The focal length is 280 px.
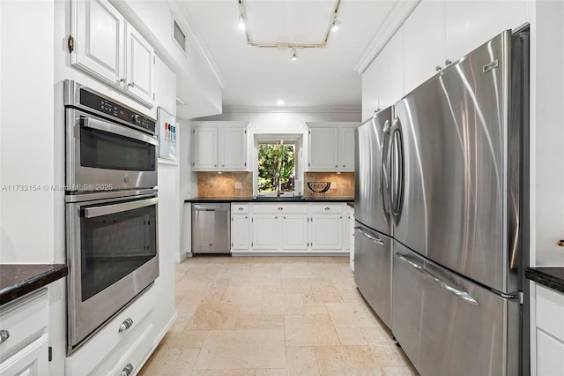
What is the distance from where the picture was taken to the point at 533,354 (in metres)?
1.05

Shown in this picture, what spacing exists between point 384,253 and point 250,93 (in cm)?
328

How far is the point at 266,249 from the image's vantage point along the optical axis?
4.66 meters

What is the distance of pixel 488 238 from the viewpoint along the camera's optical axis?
116 centimetres

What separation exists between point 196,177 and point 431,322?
453 cm

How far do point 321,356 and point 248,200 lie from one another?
293 centimetres

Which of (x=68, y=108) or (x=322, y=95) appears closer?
(x=68, y=108)

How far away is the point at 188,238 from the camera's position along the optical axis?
461cm

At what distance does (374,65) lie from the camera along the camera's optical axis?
9.42 feet

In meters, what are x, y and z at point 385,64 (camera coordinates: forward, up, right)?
(2.55, 1.12, 0.95)

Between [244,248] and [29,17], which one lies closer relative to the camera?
[29,17]

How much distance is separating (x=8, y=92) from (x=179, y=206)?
3538 millimetres

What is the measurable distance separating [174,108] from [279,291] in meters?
2.22

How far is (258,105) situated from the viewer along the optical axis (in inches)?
205

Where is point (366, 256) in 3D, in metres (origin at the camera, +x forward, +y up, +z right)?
(2.71, -0.66, 0.82)

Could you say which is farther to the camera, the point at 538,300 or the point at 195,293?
the point at 195,293

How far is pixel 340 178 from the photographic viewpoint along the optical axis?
17.7 feet

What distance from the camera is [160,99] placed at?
6.61 feet

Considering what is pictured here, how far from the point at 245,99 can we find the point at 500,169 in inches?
168

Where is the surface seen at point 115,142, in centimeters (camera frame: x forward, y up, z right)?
(140, 23, -84)

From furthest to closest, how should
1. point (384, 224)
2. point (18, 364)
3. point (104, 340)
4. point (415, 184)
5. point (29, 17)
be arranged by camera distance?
1. point (384, 224)
2. point (415, 184)
3. point (104, 340)
4. point (29, 17)
5. point (18, 364)

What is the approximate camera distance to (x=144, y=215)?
1727 mm

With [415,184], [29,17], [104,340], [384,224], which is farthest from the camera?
[384,224]
